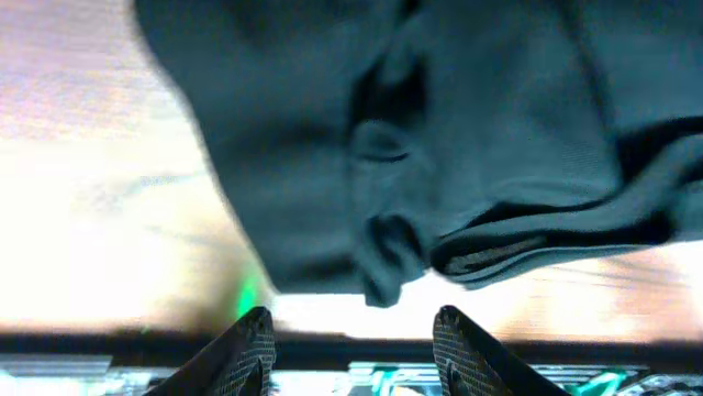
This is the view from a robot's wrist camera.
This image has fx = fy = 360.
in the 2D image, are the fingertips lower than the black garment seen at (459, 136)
Yes.
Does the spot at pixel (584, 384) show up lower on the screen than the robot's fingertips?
Yes.
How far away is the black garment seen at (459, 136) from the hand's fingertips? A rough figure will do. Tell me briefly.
Measured from the fingertips, the black garment seen at (459, 136) is 10 cm away.
